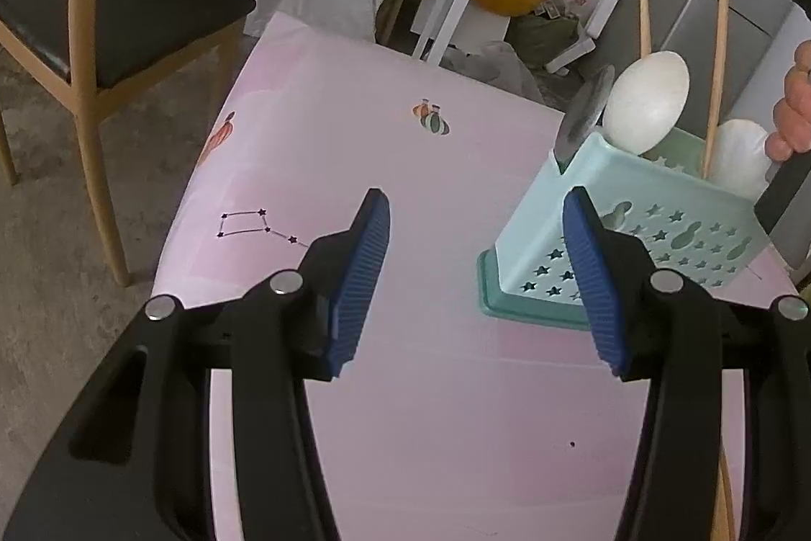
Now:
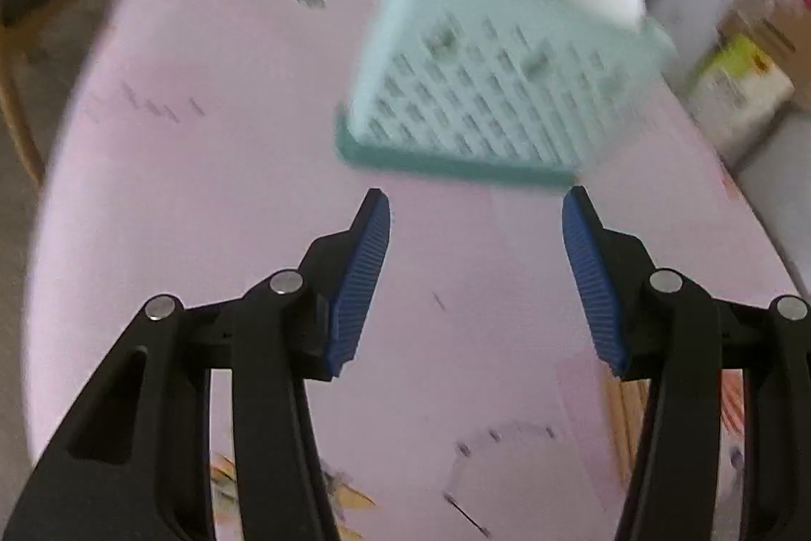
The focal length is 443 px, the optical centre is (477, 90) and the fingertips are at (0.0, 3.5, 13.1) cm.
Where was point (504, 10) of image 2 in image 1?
[670, 194]
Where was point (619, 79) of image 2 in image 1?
[746, 246]
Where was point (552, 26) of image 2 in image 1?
[705, 207]
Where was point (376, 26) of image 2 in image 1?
[534, 187]
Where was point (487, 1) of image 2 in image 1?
[658, 186]
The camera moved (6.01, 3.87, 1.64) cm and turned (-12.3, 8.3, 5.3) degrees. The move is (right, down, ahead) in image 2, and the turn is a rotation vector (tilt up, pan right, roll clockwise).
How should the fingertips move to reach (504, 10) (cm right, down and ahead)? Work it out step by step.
In image 1: (670, 194)
Lens distortion: too large to triangulate
Depth by eye: about 22.2 cm
Right of the camera = (x - centre x) * depth / focal length = (504 - 477) * 22.2 / 443 = 1.4 cm
Down from the camera = (y - centre y) * depth / focal length = (10 - 90) * 22.2 / 443 = -4.0 cm
From the fingertips = (right, down, depth) - fingertips = (1.4, -4.0, 22.2) - (0.0, 3.5, 13.1) = (1.4, -7.5, 9.1) cm
Between the fingers? no
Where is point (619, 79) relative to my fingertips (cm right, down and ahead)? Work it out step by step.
In image 1: (746, 246)
Lens distortion: too large to triangulate
Depth by eye: about 27.3 cm
Right of the camera: about 9.0 cm
Down from the camera: about -0.7 cm
From the fingertips = (right, down, depth) - fingertips = (9.0, -0.7, 27.3) - (0.0, 3.5, 13.1) = (9.0, -4.2, 14.2) cm
Between the fingers? no
